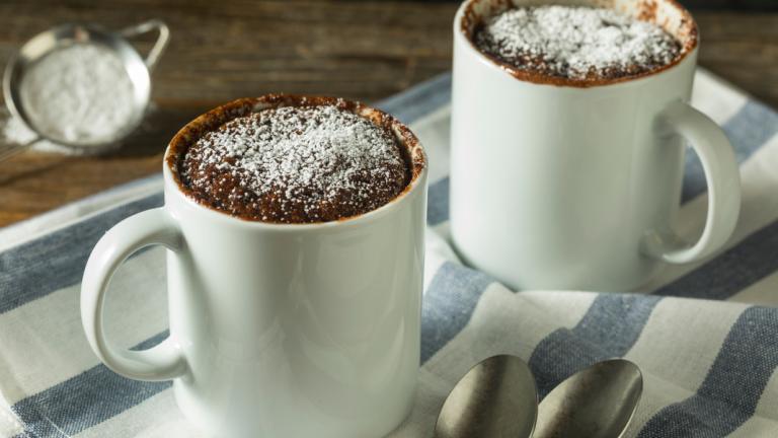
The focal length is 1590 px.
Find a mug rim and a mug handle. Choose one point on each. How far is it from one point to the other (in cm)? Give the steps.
Mug rim: at (278, 101), depth ≈ 55.7 cm
Mug handle: at (99, 283), depth ≈ 50.7 cm
Gap across the image ≈ 8.2 cm
Depth gap = 55.7 - 50.7 = 5.0 cm
Distance = √(gap across the image² + depth gap²) = √(8.2² + 5.0²) = 9.6 cm
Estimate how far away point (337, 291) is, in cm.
51.0
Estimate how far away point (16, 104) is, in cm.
75.6
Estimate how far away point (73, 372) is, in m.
0.576
